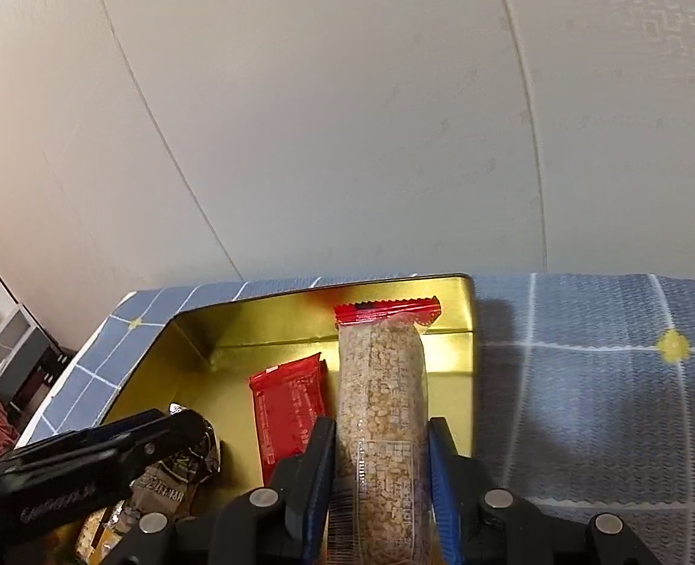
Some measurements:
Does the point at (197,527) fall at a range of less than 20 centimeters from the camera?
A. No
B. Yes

B

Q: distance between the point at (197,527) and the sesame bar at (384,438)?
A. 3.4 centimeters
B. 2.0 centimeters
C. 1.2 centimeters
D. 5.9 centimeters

D

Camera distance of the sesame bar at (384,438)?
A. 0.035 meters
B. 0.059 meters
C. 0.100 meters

C

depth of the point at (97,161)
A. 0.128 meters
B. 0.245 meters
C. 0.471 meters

C

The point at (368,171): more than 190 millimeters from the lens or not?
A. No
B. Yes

B

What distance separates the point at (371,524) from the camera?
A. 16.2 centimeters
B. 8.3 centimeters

B

